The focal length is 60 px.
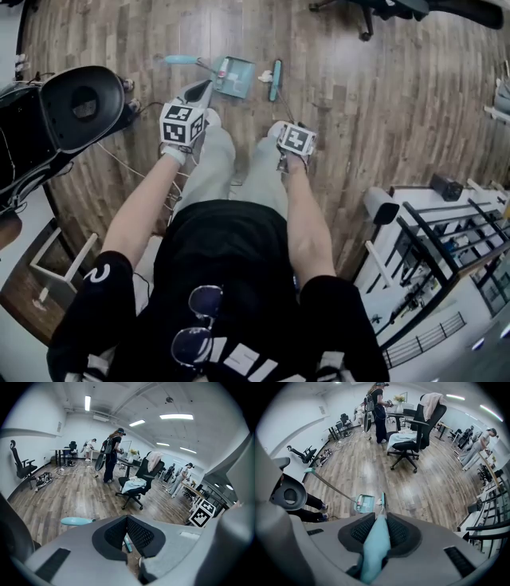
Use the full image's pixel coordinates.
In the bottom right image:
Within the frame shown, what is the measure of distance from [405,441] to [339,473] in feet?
4.203

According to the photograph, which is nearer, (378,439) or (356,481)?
(356,481)

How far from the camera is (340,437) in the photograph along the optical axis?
2208 mm

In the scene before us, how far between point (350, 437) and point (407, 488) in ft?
9.538

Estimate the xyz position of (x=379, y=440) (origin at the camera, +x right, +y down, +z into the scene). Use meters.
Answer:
(-0.054, -1.125, 1.374)

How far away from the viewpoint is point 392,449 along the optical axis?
50.44 inches

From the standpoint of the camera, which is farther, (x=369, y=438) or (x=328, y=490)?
(x=369, y=438)

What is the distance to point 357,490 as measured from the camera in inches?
34.68

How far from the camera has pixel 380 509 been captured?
28.93 inches

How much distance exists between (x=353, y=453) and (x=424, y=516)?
1880mm

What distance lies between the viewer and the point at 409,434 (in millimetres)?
583

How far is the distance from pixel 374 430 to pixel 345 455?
1895 millimetres

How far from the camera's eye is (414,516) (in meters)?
0.650

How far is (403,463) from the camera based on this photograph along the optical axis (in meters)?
1.053

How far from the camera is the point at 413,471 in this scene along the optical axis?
37.57 inches

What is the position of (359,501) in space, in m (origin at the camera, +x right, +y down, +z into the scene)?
(-0.295, 0.245, 0.748)

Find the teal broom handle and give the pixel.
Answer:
(374, 551)

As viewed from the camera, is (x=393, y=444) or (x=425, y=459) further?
(x=425, y=459)
